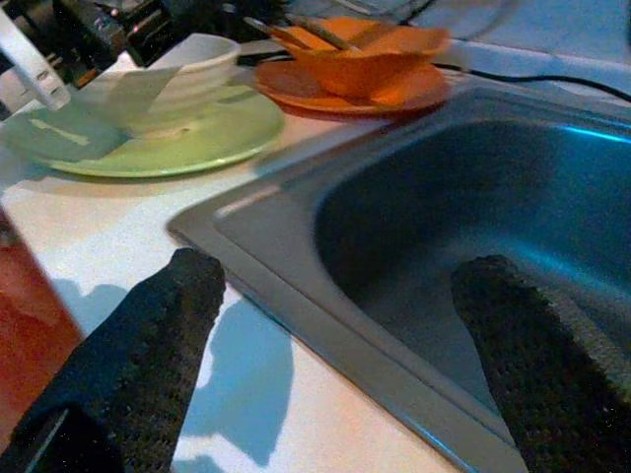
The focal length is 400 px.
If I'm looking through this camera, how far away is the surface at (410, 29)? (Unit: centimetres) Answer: 47.0 cm
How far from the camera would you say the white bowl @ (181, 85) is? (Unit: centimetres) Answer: 29.0 cm
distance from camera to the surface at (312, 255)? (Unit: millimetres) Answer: 222 mm
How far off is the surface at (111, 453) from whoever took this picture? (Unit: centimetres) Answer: 5.7 cm
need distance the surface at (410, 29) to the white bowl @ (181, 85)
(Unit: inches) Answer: 12.2 in
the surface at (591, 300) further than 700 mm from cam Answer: no
